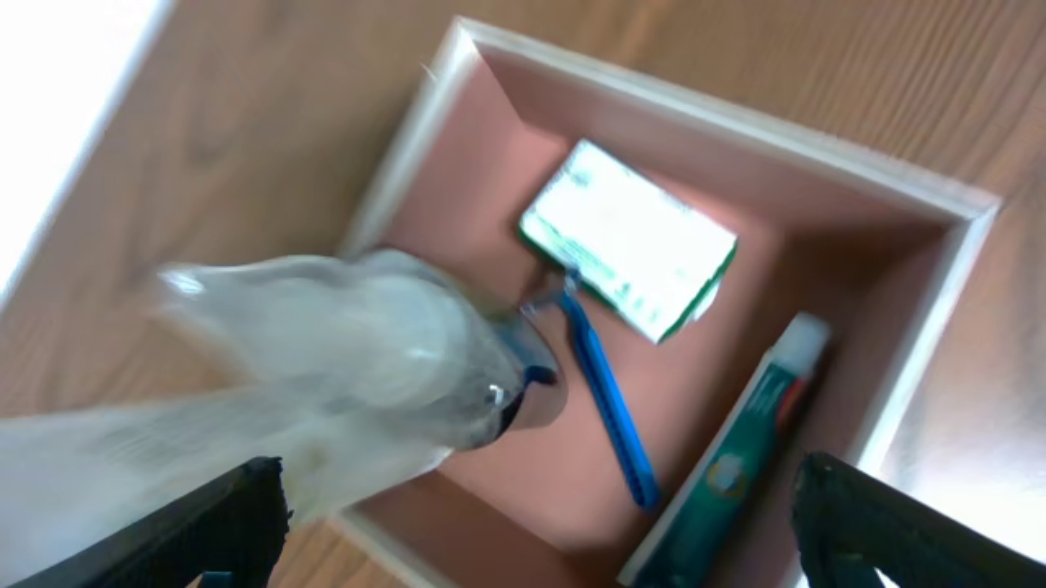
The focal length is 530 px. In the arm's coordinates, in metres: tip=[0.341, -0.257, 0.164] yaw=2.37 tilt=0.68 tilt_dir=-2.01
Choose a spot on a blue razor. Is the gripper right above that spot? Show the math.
Blue razor: pixel (605, 392)
Spot straight below the gripper: (613, 427)
Gap right in the picture ≈ -0.003 m
Gap up in the picture ≈ 0.016 m
Picture right, in the arm's axes = (cos(yaw), sin(yaw)) = (cos(2.37), sin(2.37)) = (-0.717, 0.697)
Picture up, in the arm's axes = (-sin(yaw), cos(yaw)) = (-0.697, -0.717)
Move = gap right × picture right + gap up × picture up = -0.003 × (-0.717, 0.697) + 0.016 × (-0.697, -0.717) = (-0.009, -0.014) m
Goal = tip + move = (0.341, -0.257) + (-0.009, -0.014) = (0.332, -0.271) m
Length of the move = √((-0.009)² + (-0.014)²) = 0.017 m
Lined up (within 0.02 m)? 0.017 < 0.02, so yes
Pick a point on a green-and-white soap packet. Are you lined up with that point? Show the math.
Green-and-white soap packet: pixel (630, 240)
Spot straight below the gripper: (613, 427)
Gap right in the picture ≈ 0.012 m
Gap up in the picture ≈ 0.084 m
Picture right, in the arm's axes = (cos(yaw), sin(yaw)) = (cos(2.37), sin(2.37)) = (-0.717, 0.697)
Picture up, in the arm's axes = (-sin(yaw), cos(yaw)) = (-0.697, -0.717)
Move = gap right × picture right + gap up × picture up = 0.012 × (-0.717, 0.697) + 0.084 × (-0.697, -0.717) = (-0.067, -0.052) m
Goal = tip + move = (0.341, -0.257) + (-0.067, -0.052) = (0.274, -0.309) m
Length of the move = √((-0.067)² + (-0.052)²) = 0.085 m
Lined up (within 0.02 m)? 0.085 ≥ 0.02, so no
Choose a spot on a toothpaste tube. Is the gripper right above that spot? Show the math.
Toothpaste tube: pixel (744, 466)
Spot straight below the gripper: (613, 427)
Gap right in the picture ≈ 0.057 m
Gap up in the picture ≈ -0.014 m
Picture right, in the arm's axes = (cos(yaw), sin(yaw)) = (cos(2.37), sin(2.37)) = (-0.717, 0.697)
Picture up, in the arm's axes = (-sin(yaw), cos(yaw)) = (-0.697, -0.717)
Move = gap right × picture right + gap up × picture up = 0.057 × (-0.717, 0.697) + (-0.014) × (-0.697, -0.717) = (-0.031, 0.050) m
Goal = tip + move = (0.341, -0.257) + (-0.031, 0.050) = (0.310, -0.207) m
Length of the move = √((-0.031)² + 0.050²) = 0.059 m
Lined up (within 0.02 m)? 0.059 ≥ 0.02, so no
